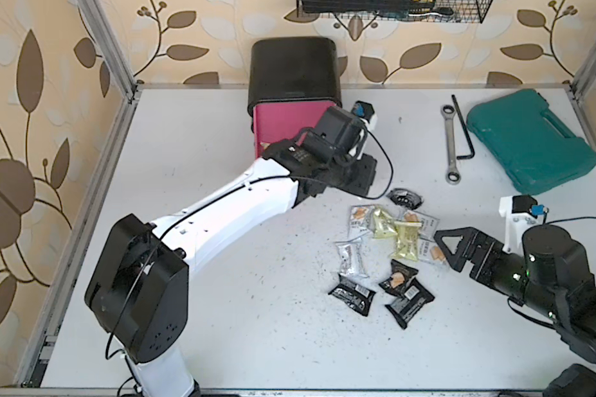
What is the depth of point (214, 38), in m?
1.15
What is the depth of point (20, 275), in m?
0.85
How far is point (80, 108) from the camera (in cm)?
105.9
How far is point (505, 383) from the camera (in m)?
0.80
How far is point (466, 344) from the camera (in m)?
0.84
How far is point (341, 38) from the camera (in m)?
1.15
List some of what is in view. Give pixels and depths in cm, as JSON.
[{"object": "black hex key", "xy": [453, 97], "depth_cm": 120.6}, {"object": "silver ratchet wrench", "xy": [449, 110], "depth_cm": 117.1}, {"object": "green plastic tool case", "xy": [535, 149], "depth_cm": 104.4}]
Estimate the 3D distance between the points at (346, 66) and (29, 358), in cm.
90.6
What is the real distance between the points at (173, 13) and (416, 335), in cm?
85.9
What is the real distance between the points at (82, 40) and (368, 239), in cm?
77.3
